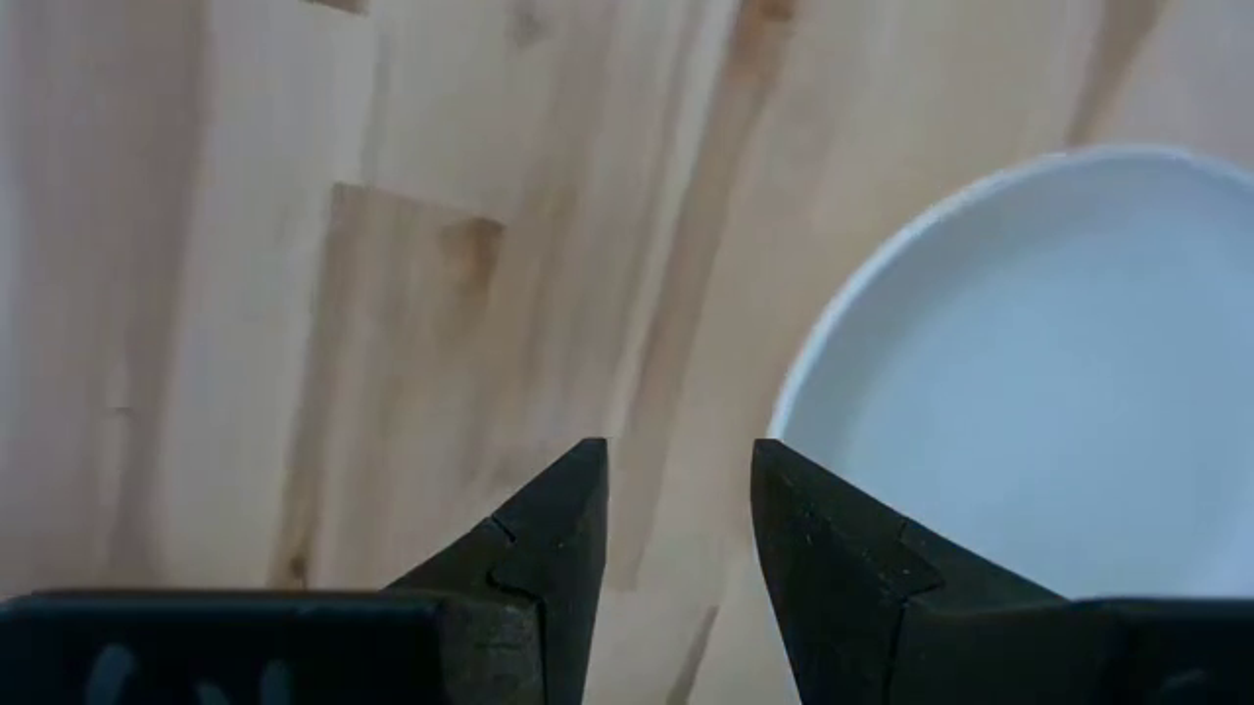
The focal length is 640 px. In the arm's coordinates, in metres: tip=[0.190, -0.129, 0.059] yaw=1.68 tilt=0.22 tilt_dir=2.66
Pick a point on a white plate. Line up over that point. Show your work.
White plate: pixel (1015, 392)
Spot straight below the gripper: (636, 382)
Offset right in the picture ≈ 0.118 m
Offset up in the picture ≈ -0.006 m
Picture right, in the arm's axes = (cos(yaw), sin(yaw)) = (cos(1.68), sin(1.68)) = (-0.109, 0.994)
Picture up, in the arm's axes = (-sin(yaw), cos(yaw)) = (-0.994, -0.109)
Move = offset right * picture right + offset up * picture up = 0.118 * (-0.109, 0.994) + (-0.006) * (-0.994, -0.109) = (-0.007, 0.118) m
Goal = tip + move = (0.190, -0.129) + (-0.007, 0.118) = (0.183, -0.011) m
Distance to move = sqrt((-0.007)^2 + 0.118^2) = 0.118 m
Lined up to begin with (within 0.02 m)? 0.118 >= 0.02, so no
